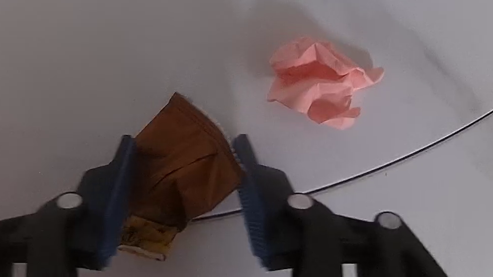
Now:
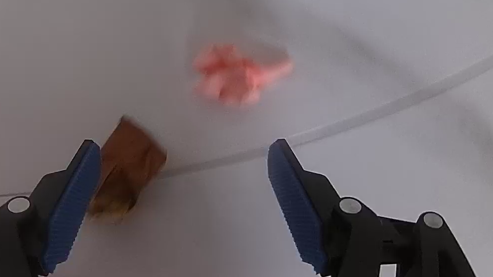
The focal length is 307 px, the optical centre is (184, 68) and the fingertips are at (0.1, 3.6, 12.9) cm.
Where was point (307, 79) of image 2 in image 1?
[395, 92]
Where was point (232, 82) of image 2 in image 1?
[338, 94]
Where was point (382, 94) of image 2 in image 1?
[454, 115]
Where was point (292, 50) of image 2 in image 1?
[374, 54]
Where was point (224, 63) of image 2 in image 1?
[320, 66]
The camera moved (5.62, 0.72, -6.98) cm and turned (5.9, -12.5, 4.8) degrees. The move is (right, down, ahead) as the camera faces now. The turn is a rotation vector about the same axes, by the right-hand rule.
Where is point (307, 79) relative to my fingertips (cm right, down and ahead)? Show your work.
Match in image 1: (395, 92)
Lens distortion: too large to triangulate
Depth ≈ 16.5 cm
Right of the camera ≈ 7.0 cm
Down from the camera ≈ 0.6 cm
Offset = (right, down, depth) − fingertips = (7.0, 0.6, 16.5) − (0.1, 3.6, 12.9) = (6.9, -3.0, 3.6) cm
Between the fingers? no
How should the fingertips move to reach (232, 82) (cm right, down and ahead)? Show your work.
Match in image 1: (338, 94)
Lens distortion: significant, but it mostly cancels in the depth
With the camera's turn undone = (338, 94) rotated by (-5.9, 12.5, -4.8) degrees = (440, 114)
Parallax in x = 440 − 232 = 208 px
Pixels from centre = 440 − 184 = 256 px
Depth = (focal length × move right − pixels from centre × move ahead) / parallax = (307 × 5.62 − 256 × (-6.98)) / 208 = (1725.34 − (-1786.88)) / 208 = 3512.22 / 208 = 16.9 cm
Right of the camera = (x − centre x) × depth / focal length = (232 − 184) × 16.9 / 307 = 2.6 cm
Down from the camera = (y − centre y) × depth / focal length = (82 − 68) × 16.9 / 307 = 0.8 cm
Offset = (right, down, depth) − fingertips = (2.6, 0.8, 16.9) − (0.1, 3.6, 12.9) = (2.5, -2.8, 4.0) cm
Between the fingers? no
